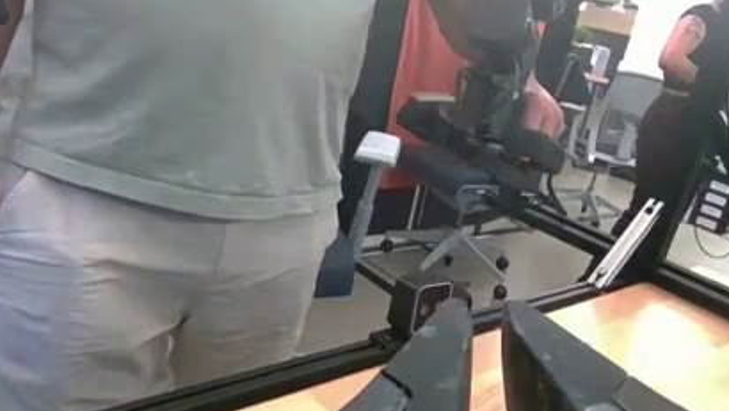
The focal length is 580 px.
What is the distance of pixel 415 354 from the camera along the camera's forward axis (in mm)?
78

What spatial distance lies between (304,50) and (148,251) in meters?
0.213

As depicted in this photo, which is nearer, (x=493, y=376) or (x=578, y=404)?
(x=578, y=404)

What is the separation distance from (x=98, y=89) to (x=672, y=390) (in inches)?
21.51

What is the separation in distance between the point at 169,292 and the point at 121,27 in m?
0.222

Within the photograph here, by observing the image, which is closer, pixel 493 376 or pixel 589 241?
pixel 493 376

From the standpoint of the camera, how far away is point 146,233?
499 millimetres

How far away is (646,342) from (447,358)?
0.607 m

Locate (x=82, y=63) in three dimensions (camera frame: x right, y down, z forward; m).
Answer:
(-0.202, -0.102, 0.448)

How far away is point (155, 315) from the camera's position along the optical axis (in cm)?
52.9

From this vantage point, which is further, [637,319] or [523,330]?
[637,319]

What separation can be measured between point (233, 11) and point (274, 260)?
0.227 m

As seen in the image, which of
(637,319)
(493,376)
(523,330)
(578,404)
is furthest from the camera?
(637,319)

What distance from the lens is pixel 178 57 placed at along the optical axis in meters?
0.454

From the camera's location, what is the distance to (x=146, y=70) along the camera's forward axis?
452mm

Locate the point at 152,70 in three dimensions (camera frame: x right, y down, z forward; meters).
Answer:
(-0.155, -0.099, 0.452)

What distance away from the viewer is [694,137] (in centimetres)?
74.4

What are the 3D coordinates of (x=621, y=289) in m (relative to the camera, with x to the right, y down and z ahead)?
(0.354, 0.114, 0.754)

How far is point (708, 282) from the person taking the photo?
2.577 feet

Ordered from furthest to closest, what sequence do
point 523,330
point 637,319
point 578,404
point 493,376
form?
point 637,319, point 493,376, point 523,330, point 578,404

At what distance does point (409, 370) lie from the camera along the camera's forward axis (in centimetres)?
7.4

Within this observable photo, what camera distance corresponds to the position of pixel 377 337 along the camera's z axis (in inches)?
18.74

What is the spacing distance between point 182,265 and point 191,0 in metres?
0.217
